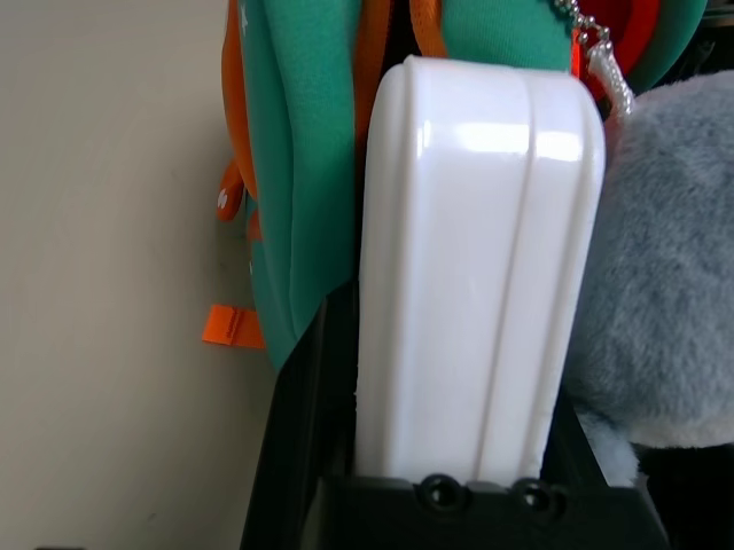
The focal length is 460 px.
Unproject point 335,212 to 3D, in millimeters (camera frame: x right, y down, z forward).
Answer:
(-7, -15, 105)

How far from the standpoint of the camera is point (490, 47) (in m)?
0.090

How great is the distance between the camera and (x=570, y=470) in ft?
0.253

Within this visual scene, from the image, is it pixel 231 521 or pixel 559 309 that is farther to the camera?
pixel 231 521

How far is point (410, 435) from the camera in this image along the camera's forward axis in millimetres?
75

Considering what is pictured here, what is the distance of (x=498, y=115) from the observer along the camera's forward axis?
0.066 metres

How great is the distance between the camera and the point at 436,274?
0.225 ft

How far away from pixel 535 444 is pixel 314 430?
0.038 meters

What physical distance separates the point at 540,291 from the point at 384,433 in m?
0.034

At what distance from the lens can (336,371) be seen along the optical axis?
8.8 centimetres

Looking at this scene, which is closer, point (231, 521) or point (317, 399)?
point (317, 399)

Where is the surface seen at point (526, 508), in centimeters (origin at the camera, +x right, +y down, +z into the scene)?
(2.2, 3.2, 6.1)

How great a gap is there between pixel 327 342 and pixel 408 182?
0.041 meters

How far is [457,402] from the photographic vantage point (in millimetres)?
74

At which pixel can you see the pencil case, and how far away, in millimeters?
[470,265], 69 millimeters

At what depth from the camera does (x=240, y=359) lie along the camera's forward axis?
28.9 cm

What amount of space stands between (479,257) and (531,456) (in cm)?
3.6
